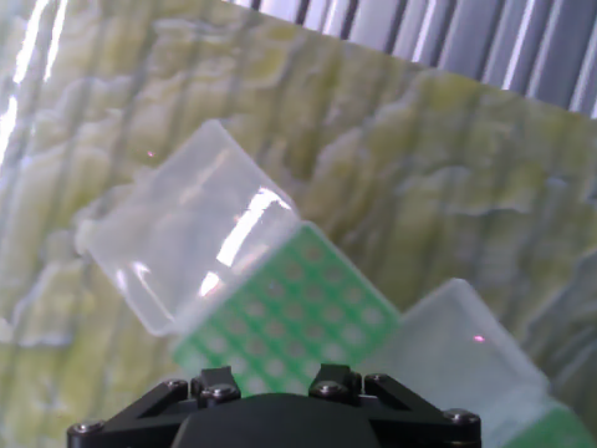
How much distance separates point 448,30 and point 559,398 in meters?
0.328

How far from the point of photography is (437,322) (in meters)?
0.483

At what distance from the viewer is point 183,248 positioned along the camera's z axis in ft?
1.563

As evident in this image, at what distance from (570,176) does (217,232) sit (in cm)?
30.3

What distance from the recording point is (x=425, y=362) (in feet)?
1.589

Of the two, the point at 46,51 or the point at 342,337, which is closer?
the point at 342,337

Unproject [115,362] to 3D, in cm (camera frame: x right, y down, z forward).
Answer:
(-15.8, 11.9, 48.3)

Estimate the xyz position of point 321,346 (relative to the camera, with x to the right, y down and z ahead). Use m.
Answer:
(0.014, 0.076, 0.350)

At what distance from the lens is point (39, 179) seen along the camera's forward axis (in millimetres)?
475

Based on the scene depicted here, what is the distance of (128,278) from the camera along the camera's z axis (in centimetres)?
47.8

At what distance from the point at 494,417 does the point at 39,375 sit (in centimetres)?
36.9

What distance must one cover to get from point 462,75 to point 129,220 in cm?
30.8

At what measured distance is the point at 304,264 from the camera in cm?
34.8

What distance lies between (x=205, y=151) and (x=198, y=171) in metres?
0.018

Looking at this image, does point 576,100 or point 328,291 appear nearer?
point 328,291

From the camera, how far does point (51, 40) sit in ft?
1.544

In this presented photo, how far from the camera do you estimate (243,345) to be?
348 mm

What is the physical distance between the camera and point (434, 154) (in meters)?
0.480

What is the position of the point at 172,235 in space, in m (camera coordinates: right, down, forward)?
(-0.108, 0.010, 0.476)

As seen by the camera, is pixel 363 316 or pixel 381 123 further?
pixel 381 123

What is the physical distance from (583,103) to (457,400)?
0.897 ft
